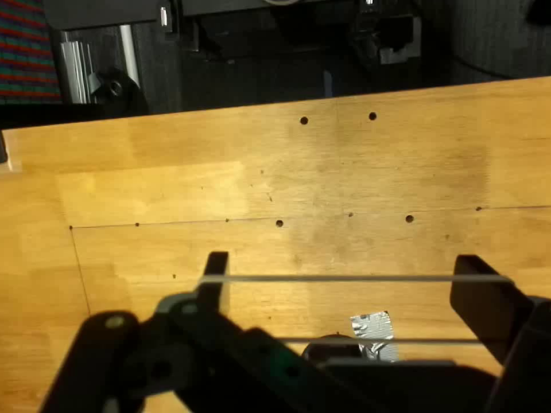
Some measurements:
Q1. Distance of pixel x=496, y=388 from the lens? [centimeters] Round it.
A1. roughly 8 cm

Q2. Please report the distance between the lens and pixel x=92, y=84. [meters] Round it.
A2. roughly 1.33 m

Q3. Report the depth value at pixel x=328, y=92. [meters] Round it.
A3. roughly 1.29 m

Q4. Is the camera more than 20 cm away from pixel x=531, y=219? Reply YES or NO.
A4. YES

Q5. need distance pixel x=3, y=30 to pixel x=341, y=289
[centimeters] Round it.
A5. roughly 114 cm

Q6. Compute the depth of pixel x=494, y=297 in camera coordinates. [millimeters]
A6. roughly 134 mm

